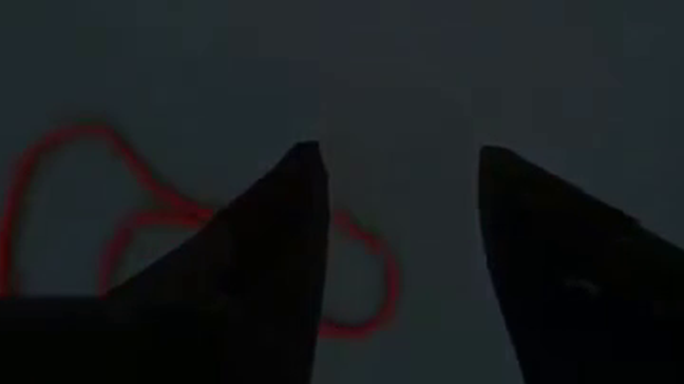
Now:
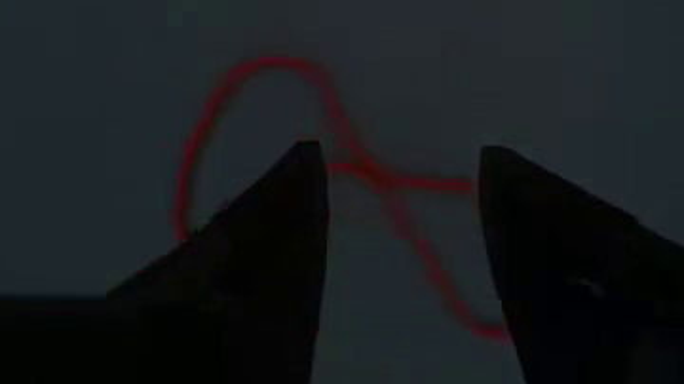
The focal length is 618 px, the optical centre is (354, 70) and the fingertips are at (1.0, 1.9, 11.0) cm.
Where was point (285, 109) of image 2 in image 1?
[101, 182]
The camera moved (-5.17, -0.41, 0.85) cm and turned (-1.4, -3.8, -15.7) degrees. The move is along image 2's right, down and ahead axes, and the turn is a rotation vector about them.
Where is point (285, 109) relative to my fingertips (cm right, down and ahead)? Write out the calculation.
Match in image 1: (101, 182)
Lens distortion: small
Corrected for the turn = (101, 182) rotated by (1.4, 3.8, 15.7) degrees = (130, 99)
Disparity in x = 130 - 285 = -155 px
Pixels from centre = 130 - 354 = -224 px
Depth = (focal length * move right - pixels from centre * move ahead) / disparity = (618 * (-5.17) - (-224) * 0.85) / (-155) = (-3195.06 - (-190.4)) / (-155) = -3004.66 / (-155) = 19.4 cm
Right of the camera = (x - centre x) * depth / focal length = (285 - 354) * 19.4 / 618 = -2.2 cm
Down from the camera = (y - centre y) * depth / focal length = (109 - 70) * 19.4 / 618 = 1.2 cm
Offset = (right, down, depth) - fingertips = (-2.2, 1.2, 19.4) - (1.0, 1.9, 11.0) = (-3.2, -0.7, 8.4) cm
Between the fingers? no
